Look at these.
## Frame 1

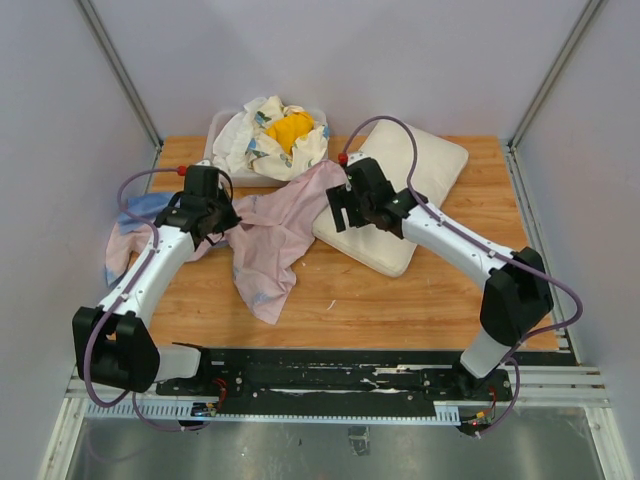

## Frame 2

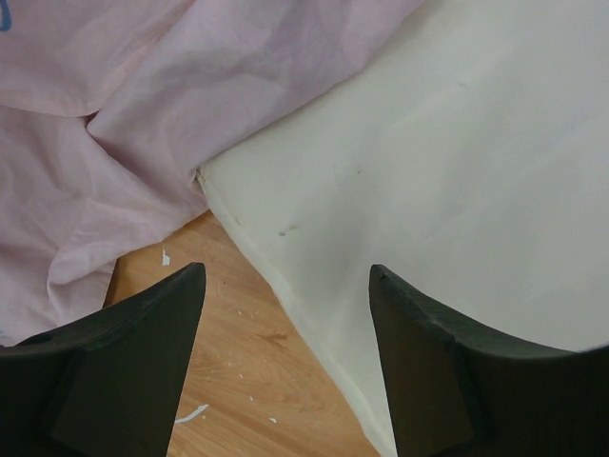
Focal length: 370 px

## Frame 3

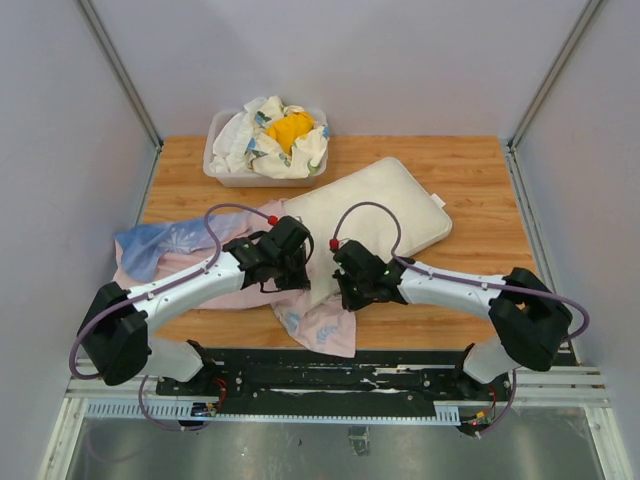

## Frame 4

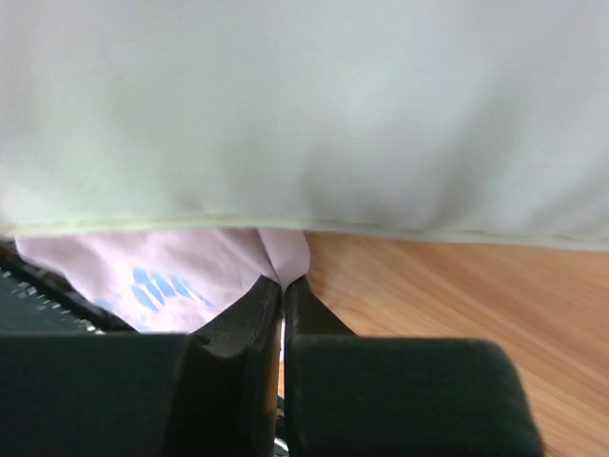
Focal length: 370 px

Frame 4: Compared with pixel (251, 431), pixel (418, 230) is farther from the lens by ninety-five millimetres.
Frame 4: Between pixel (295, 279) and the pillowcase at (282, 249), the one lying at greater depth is the pillowcase at (282, 249).
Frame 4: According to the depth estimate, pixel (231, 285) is one hundred seventy-six millimetres from the camera.
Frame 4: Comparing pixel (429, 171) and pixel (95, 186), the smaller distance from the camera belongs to pixel (429, 171).
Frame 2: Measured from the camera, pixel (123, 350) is eighty-three millimetres away.
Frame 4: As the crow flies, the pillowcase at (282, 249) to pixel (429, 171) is seventy millimetres.
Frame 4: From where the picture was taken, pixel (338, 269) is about one hundred seventy-six millimetres away.
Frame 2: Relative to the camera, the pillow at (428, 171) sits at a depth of two hundred twenty-one millimetres.
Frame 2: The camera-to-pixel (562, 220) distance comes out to two hundred twenty millimetres.
